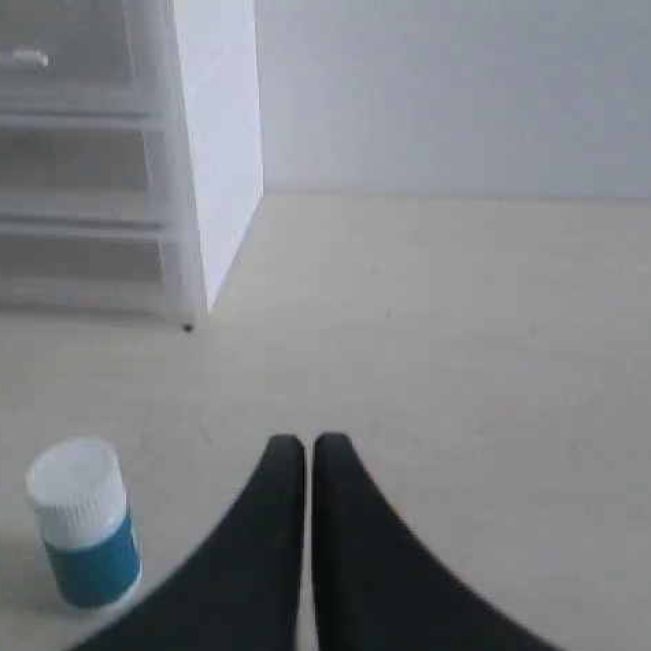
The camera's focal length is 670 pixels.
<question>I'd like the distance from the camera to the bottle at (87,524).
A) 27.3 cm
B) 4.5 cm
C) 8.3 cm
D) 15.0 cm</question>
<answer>A)</answer>
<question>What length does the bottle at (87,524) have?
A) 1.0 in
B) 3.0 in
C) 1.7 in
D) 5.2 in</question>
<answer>B)</answer>
